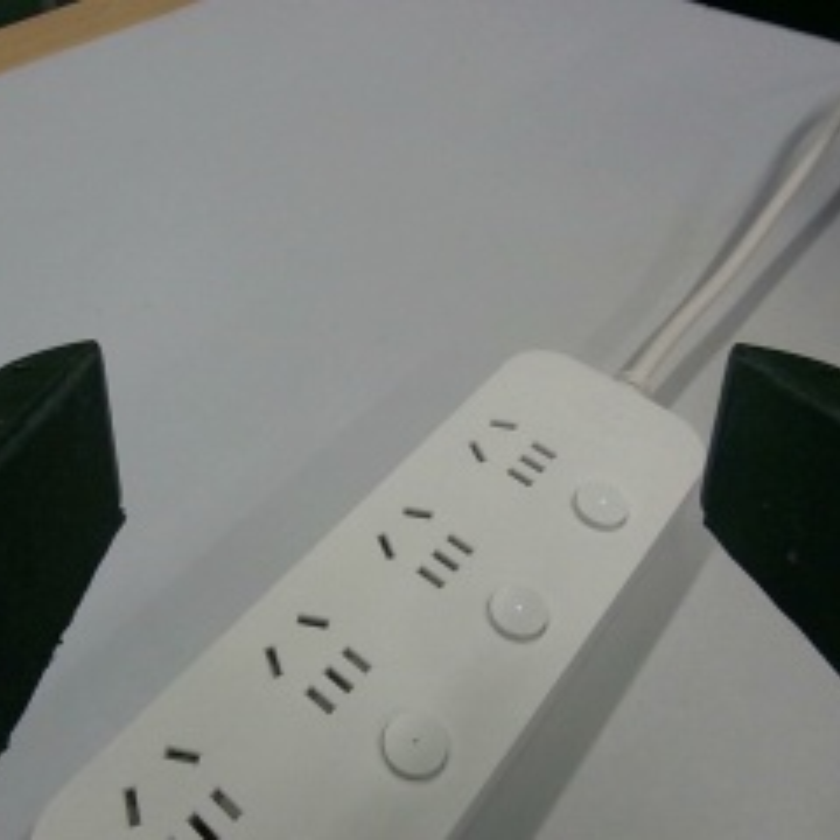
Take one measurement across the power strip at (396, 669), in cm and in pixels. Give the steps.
True size ≈ 6.7 cm
Edges: (298, 566), (494, 771)
Apparent size = √((494 - 298)² + (771 - 566)²) = 284 px
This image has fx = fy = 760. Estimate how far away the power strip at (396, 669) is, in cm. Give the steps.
Depth = focal length · true size / apparent size = 760 · 6.7 / 284 = 17.9 cm
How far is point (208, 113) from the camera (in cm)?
41.6
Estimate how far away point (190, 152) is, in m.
0.390
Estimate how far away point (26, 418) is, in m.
0.082
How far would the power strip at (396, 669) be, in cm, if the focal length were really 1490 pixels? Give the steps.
Depth = focal length · true size / apparent size = 1490 · 6.7 / 284 = 35.2 cm
